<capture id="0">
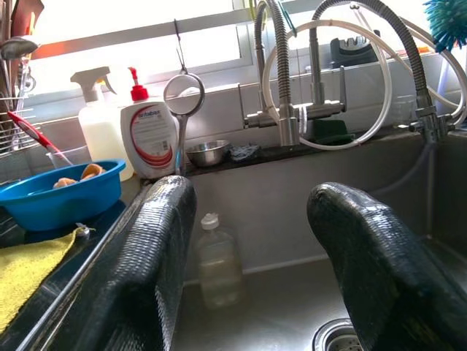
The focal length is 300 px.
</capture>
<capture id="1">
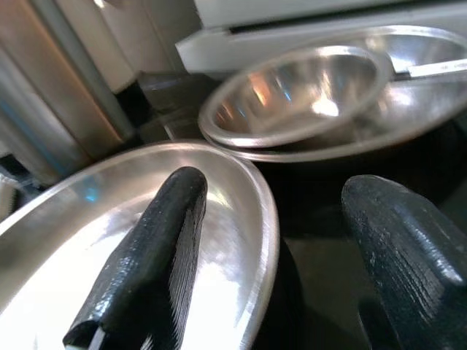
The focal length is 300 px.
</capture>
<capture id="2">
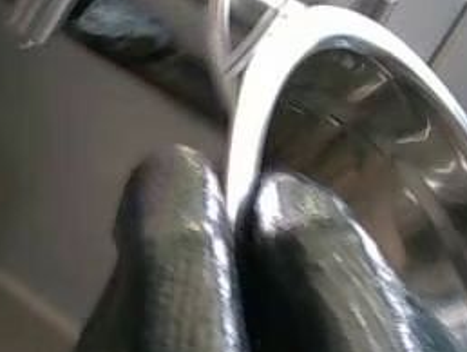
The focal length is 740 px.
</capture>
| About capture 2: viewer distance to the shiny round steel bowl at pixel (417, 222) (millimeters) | 192 |
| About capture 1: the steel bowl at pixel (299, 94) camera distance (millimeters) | 224 |
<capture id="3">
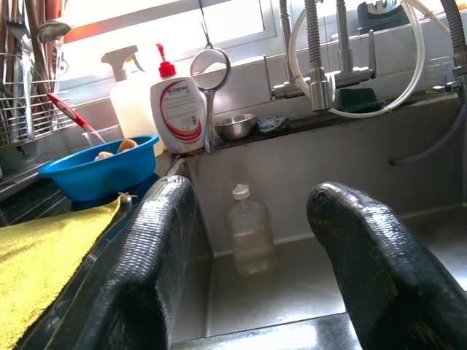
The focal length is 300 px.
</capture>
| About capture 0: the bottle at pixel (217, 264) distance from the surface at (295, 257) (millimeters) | 178 |
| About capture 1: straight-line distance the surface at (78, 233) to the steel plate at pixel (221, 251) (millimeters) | 115 |
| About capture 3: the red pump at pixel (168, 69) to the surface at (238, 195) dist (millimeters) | 254 |
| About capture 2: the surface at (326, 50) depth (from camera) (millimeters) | 149 |
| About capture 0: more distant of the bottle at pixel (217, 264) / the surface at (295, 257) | surface at (295, 257) |
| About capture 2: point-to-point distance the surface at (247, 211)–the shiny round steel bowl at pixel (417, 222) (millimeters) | 112 |
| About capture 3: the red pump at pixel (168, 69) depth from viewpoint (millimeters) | 512 |
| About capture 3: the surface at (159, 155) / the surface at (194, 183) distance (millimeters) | 88 |
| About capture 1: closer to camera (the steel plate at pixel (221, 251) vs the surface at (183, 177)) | surface at (183, 177) |
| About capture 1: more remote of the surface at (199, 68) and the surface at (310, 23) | surface at (199, 68) |
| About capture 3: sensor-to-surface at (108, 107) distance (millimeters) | 555 |
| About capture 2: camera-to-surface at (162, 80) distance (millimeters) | 491 |
